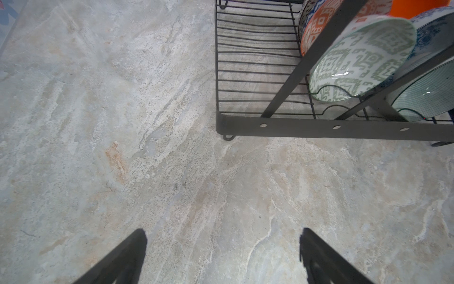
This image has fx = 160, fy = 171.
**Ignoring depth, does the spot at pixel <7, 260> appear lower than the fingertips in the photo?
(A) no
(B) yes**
(B) yes

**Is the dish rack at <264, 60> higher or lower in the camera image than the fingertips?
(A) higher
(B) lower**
(A) higher

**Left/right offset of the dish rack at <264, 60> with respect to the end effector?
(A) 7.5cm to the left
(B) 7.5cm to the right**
(B) 7.5cm to the right

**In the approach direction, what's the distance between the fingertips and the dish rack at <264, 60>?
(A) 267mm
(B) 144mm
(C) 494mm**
(A) 267mm

